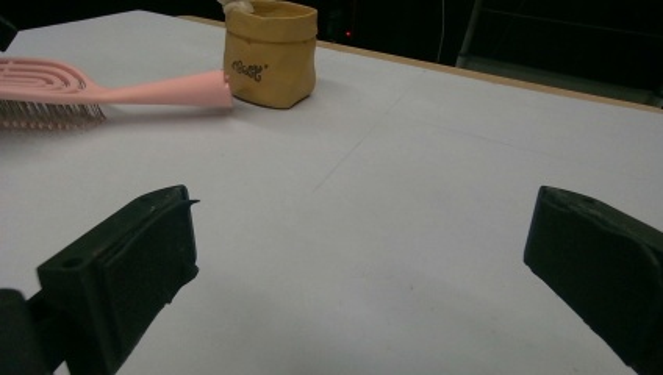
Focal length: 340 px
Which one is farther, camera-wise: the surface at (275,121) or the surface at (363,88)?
surface at (363,88)
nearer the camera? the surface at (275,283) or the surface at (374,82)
surface at (275,283)
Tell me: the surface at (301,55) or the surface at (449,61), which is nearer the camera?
surface at (301,55)
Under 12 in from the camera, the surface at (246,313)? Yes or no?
yes
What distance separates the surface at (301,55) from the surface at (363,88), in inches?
3.6
